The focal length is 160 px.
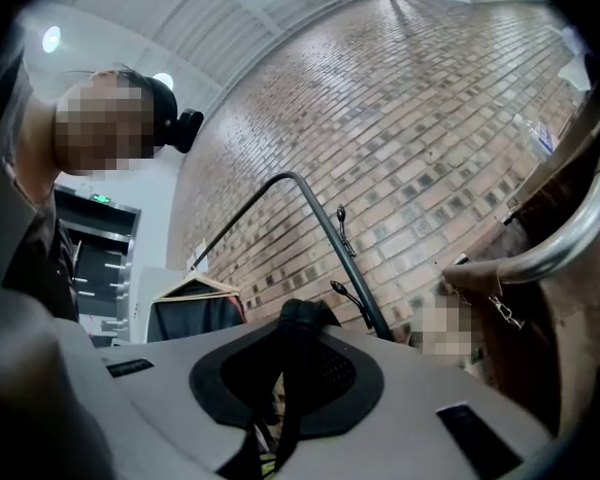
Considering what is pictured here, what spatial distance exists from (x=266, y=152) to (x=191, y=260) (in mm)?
1234

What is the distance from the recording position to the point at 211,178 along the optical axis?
147.5cm

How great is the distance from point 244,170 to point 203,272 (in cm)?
88.9

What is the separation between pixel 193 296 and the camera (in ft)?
2.304

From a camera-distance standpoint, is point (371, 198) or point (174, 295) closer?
point (371, 198)

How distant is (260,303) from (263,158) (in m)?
0.918

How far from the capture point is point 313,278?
23.96 inches

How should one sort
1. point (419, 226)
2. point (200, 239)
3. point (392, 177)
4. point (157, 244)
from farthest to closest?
point (157, 244) → point (200, 239) → point (392, 177) → point (419, 226)

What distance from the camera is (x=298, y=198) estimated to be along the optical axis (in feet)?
2.403

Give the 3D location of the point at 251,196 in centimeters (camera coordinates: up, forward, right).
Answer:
(28.3, 95.9, -31.6)

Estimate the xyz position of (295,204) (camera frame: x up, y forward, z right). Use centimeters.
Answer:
(17.1, 73.7, -2.2)

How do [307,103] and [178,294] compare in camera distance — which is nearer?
[178,294]

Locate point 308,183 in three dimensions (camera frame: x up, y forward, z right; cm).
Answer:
(26.7, 71.6, 4.3)

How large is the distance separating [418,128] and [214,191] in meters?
1.566

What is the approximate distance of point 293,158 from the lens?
81.3 cm

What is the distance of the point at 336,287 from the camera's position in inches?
12.60

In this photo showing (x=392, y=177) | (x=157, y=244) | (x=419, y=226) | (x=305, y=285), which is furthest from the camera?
(x=157, y=244)

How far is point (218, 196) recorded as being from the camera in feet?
4.163

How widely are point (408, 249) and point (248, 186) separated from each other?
3.186 ft

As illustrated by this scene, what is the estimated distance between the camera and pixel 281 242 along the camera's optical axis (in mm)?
736

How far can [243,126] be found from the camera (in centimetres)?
135.6

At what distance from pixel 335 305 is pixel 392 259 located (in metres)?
0.254

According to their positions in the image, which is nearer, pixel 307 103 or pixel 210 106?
pixel 307 103
